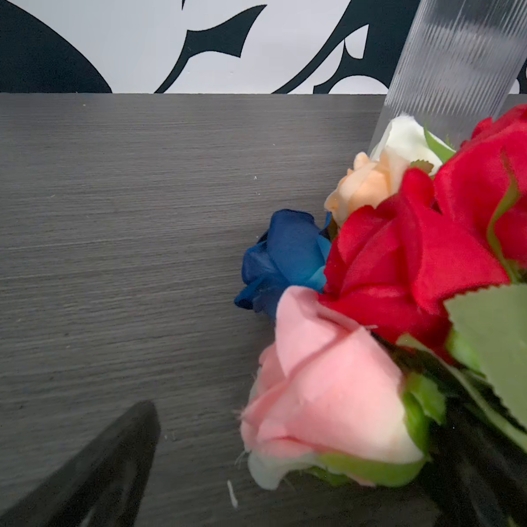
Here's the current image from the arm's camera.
Considering the red rose @ (471, 180) and the fluffy pink bloom @ (325, 405), which is farther from the gripper's fingertip position?
Answer:
the red rose
The blue flower @ (287, 260) stays put; if you carried the red rose @ (471, 180) there, would you move it right or left across the image?
Answer:
left
Does a forward translation of 4 cm carry the gripper's fingertips past the point level with the blue flower @ (287, 260)? (Y/N)
Answer:
N
Within the camera frame, is the blue flower @ (287, 260) situated up or down from the red rose @ (471, 180)?
Answer:
down
